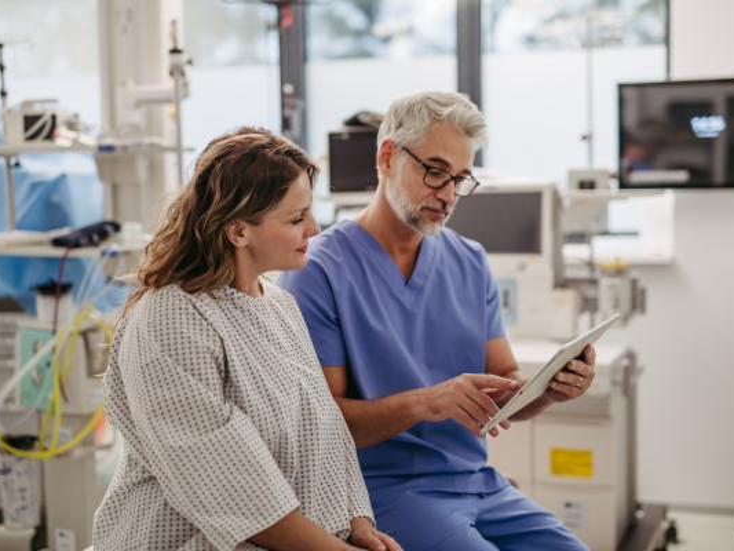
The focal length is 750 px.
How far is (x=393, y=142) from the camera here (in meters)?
1.55

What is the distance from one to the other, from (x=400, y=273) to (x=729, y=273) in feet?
6.67

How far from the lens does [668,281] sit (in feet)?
10.1

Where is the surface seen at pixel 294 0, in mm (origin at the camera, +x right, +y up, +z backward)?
(-265, 998, -2726)

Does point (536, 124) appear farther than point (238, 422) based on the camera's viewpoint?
Yes

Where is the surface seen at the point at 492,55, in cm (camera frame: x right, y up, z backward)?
(60, 105, -358)

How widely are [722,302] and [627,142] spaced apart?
0.84 metres

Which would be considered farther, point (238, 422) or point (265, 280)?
point (265, 280)

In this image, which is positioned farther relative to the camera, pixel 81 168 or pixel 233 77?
pixel 233 77

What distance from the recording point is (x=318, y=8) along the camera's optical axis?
384 cm

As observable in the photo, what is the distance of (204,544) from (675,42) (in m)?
2.82

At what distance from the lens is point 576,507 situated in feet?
7.46

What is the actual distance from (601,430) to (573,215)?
0.73m

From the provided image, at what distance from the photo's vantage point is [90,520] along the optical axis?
2.32 m

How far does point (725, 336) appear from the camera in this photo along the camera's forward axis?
9.99 feet

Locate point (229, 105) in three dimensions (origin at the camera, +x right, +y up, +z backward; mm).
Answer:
(-711, 878, -3885)

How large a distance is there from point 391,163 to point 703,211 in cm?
196

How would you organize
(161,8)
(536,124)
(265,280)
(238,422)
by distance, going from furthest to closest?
1. (536,124)
2. (161,8)
3. (265,280)
4. (238,422)

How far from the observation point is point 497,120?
11.8 ft

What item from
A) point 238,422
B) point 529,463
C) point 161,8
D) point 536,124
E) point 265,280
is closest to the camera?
point 238,422

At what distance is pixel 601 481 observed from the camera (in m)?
2.24

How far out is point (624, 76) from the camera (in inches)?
133

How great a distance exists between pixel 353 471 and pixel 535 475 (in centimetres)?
122
